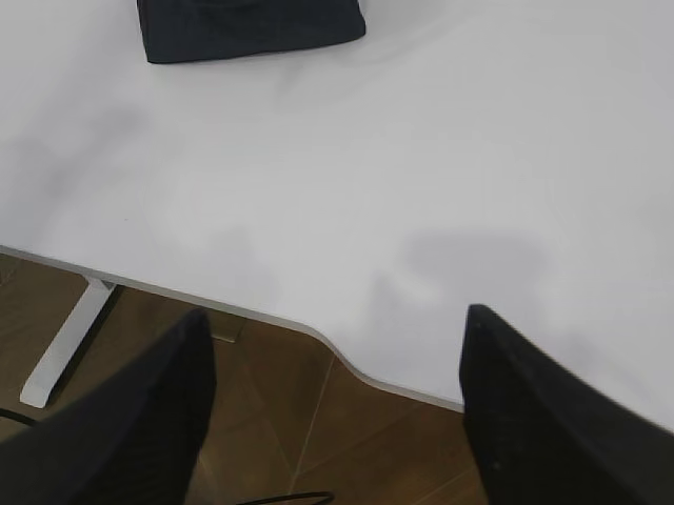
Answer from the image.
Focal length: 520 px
Estimate the camera's range to the white table leg at <63, 348>. Tell me briefly. Answer: Looks like 1115 millimetres.
Camera-to-spot at <40, 415> range? Tell me briefly. Answer: It's roughly 1054 millimetres from the lens.
In this picture, how far from the camera is the spot at <356, 207>? Tell me briefly. Answer: About 431 millimetres.
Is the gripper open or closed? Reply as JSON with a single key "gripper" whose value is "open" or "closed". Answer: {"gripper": "open"}
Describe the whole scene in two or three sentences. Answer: A white tabletop with a curved front edge fills most of the view, with a dark item partly visible at the top left. Below the table's edge are a brown floor, part of a white table leg and some dark cables. Two dark, blurry gripper fingers reach in from the bottom of the photo.
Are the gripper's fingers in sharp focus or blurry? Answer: Blurry
